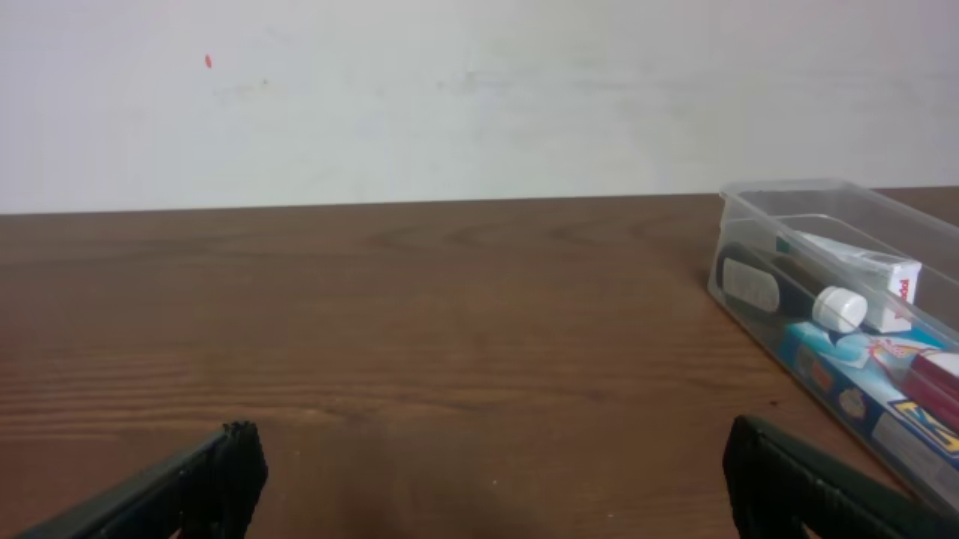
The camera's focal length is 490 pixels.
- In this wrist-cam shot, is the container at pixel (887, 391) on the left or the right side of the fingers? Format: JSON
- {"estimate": "right"}
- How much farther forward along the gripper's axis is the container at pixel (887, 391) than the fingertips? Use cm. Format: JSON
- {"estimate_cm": 16.3}
